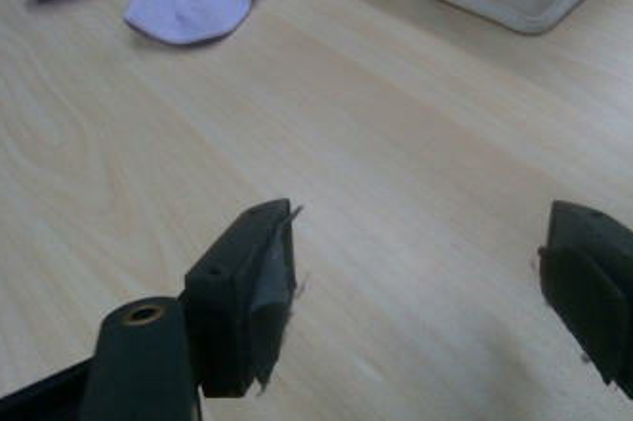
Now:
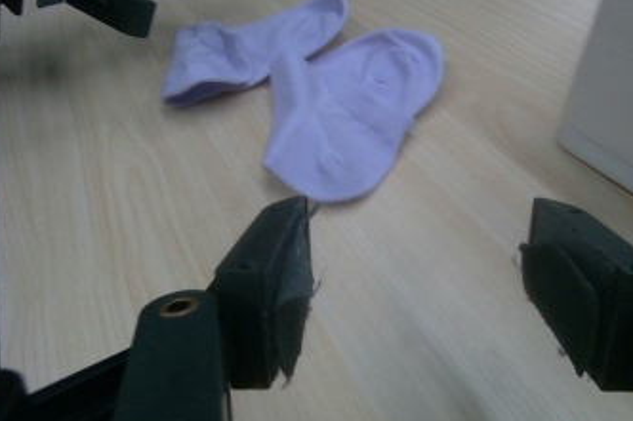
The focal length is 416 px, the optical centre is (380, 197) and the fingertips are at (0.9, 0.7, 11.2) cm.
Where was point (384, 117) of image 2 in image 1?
out of view
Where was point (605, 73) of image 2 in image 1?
out of view
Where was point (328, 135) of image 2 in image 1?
out of view
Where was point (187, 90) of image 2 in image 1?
out of view
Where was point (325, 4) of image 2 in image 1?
out of view
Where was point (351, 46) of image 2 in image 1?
out of view
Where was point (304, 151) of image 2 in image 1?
[161, 5]
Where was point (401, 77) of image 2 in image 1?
out of view
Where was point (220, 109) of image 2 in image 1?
out of view
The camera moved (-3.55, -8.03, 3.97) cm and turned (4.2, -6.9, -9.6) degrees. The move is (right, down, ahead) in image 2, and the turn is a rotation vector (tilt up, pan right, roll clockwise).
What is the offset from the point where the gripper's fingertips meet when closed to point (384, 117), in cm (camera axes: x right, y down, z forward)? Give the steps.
Same point in image 1: out of view, so can't triangulate
Depth by eye ≈ 22.0 cm
Right of the camera = (x − centre x) × depth ÷ focal length = (384 − 380) × 22.0 ÷ 416 = 0.2 cm
Down from the camera = (y − centre y) × depth ÷ focal length = (117 − 197) × 22.0 ÷ 416 = -4.2 cm
From the fingertips = (right, down, depth) − fingertips = (0.2, -4.2, 22.0) − (0.9, 0.7, 11.2) = (-0.7, -4.9, 10.8) cm
Between the fingers? no
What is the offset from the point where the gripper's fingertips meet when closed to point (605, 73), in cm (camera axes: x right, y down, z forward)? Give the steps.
Same point in image 1: out of view, so can't triangulate
Depth by eye ≈ 17.6 cm
Right of the camera = (x − centre x) × depth ÷ focal length = (605 − 380) × 17.6 ÷ 416 = 9.5 cm
Down from the camera = (y − centre y) × depth ÷ focal length = (73 − 197) × 17.6 ÷ 416 = -5.2 cm
From the fingertips = (right, down, depth) − fingertips = (9.5, -5.2, 17.6) − (0.9, 0.7, 11.2) = (8.6, -5.9, 6.4) cm
Between the fingers? no
